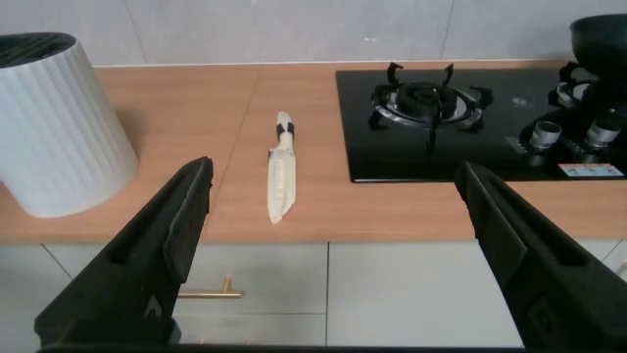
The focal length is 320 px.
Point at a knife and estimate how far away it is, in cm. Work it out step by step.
Pixel: (281, 158)
Edges: (268, 167), (295, 167)
Apparent size = 295 - 268 = 27 px
Physical size ≈ 4.1 cm
Depth = focal length × physical size / apparent size = 320 × 4.1 / 27 = 48.6 cm
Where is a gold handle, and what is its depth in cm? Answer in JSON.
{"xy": [203, 294], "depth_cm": 48.9}
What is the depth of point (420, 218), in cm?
42.3
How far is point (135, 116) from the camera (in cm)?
64.0
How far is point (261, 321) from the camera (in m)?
0.60
